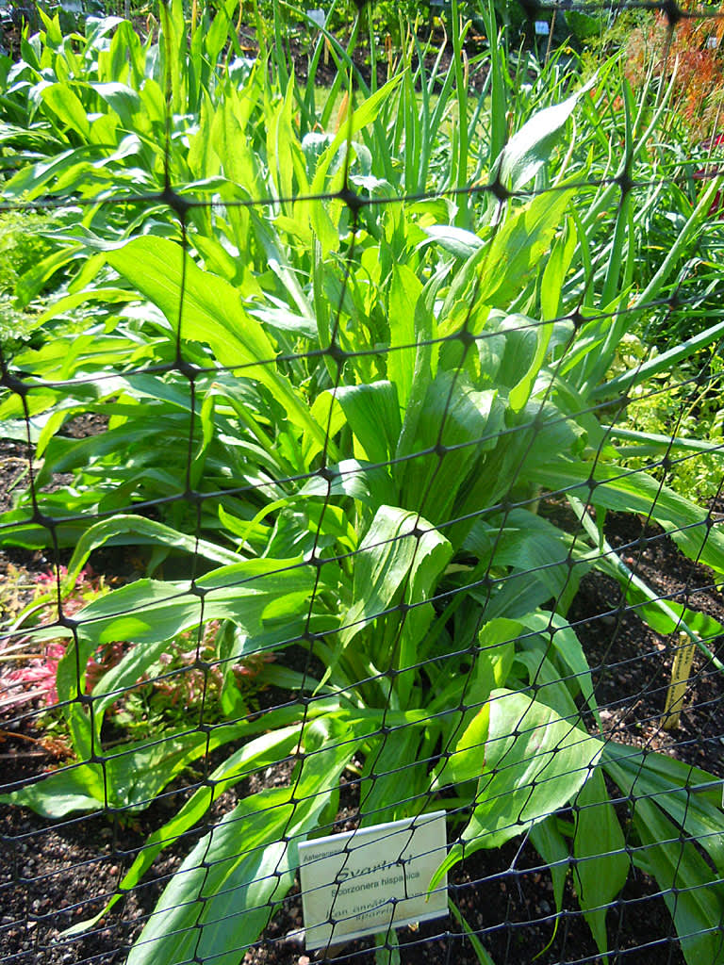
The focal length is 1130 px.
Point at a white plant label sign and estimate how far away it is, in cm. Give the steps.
Location: (372, 878)
Endpoints: (304, 909), (446, 845)
Apparent span = √((446 - 304)² + (909 - 845)²) = 156 px
True span ≈ 11.3 cm
Depth = focal length · true span / apparent span = 1130 · 11.3 / 156 = 81.9 cm
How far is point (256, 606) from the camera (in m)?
0.850
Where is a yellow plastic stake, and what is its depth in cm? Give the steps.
Location: (679, 681)
Endpoints: (668, 729), (687, 634)
Apparent span = √((687 - 668)² + (729 - 634)²) = 97 px
True span ≈ 8.4 cm
Depth = focal length · true span / apparent span = 1130 · 8.4 / 97 = 97.9 cm
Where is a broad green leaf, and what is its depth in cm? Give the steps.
Location: (202, 803)
Endpoints: (65, 934), (300, 724)
Apparent span = √((300 - 65)² + (934 - 724)²) = 315 px
True span ≈ 23.6 cm
Depth = focal length · true span / apparent span = 1130 · 23.6 / 315 = 84.7 cm
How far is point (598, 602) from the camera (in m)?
1.139
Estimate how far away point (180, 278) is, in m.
0.893
